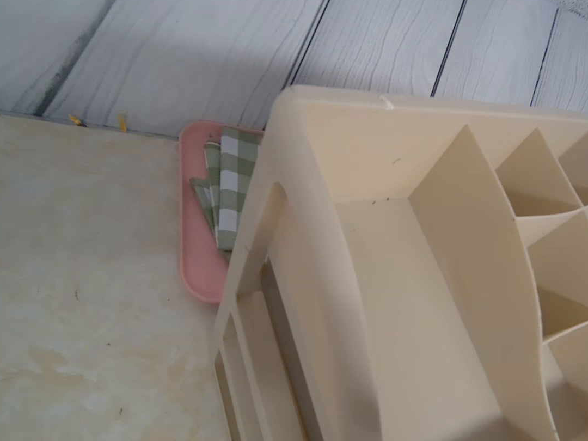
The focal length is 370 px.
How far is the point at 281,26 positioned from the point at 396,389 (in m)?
0.350

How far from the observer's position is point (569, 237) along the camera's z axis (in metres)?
0.166

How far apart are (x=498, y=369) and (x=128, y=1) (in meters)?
0.400

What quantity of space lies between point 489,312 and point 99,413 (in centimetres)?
30.7

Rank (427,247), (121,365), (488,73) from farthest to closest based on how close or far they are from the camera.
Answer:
(488,73) > (121,365) > (427,247)

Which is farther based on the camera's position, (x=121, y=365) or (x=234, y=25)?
(x=234, y=25)

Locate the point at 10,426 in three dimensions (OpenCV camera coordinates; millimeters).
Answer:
(-209, 145, 287)

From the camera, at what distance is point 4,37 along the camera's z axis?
1.268ft

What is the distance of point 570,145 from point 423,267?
117mm

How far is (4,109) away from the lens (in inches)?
17.06

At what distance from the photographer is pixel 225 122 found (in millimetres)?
475

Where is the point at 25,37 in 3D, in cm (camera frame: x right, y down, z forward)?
(-23.4, -14.7, 38.8)

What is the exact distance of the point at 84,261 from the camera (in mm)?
364

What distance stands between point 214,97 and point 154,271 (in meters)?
0.196

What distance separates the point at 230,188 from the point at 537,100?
0.437 m

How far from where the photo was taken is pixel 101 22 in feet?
1.256

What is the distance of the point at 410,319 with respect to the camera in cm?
17.0

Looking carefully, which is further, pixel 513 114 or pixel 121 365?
pixel 121 365

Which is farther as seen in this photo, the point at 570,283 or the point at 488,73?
the point at 488,73

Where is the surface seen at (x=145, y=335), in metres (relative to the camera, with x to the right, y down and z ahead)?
(-0.132, 0.100, 0.342)

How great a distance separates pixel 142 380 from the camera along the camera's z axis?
0.324 meters

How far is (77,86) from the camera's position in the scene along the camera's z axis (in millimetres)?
426

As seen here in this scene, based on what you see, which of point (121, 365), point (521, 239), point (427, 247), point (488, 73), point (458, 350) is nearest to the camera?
point (521, 239)
